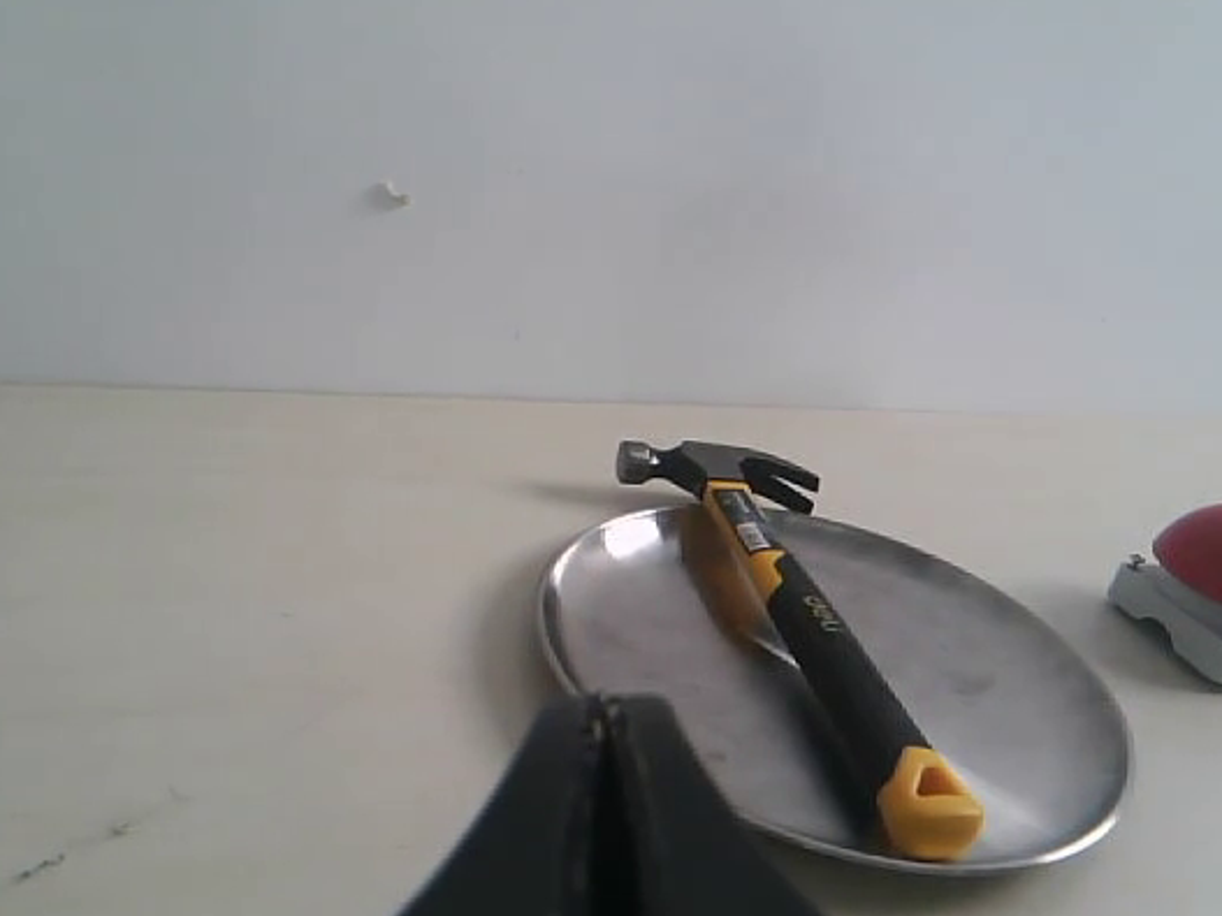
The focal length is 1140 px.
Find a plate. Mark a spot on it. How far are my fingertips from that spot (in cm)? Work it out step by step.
Where the fingertips would meet: pixel (613, 778), depth ≈ 12.0 cm
Plate: pixel (984, 675), depth ≈ 52.9 cm
Ahead = object depth − fingertip depth = 52.9 − 12.0 = 40.9 cm
Right of the fingertips ≈ 17.7 cm
Down from the fingertips ≈ 6.1 cm
Straight-line distance = √(ahead² + right² + down²) = √(40.9² + 17.7² + 6.1²) = 45.0 cm
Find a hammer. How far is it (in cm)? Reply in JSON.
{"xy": [928, 810], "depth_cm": 39.3}
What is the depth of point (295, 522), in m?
0.555
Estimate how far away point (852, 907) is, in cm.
39.4
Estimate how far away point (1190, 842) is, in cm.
45.8
